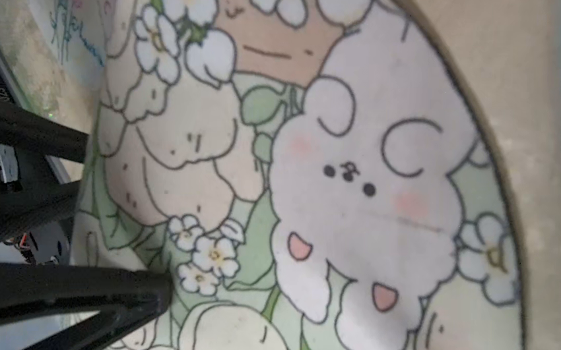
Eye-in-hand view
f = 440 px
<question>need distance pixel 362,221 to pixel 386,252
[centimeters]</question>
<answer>0.8 cm</answer>
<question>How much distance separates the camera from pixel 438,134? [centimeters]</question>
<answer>7.8 cm</answer>
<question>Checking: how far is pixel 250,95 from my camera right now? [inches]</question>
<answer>4.3 in</answer>
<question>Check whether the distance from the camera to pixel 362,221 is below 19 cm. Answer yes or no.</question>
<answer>Yes</answer>
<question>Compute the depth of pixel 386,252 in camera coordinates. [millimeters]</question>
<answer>92 mm</answer>
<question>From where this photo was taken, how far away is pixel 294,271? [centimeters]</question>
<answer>11.3 cm</answer>
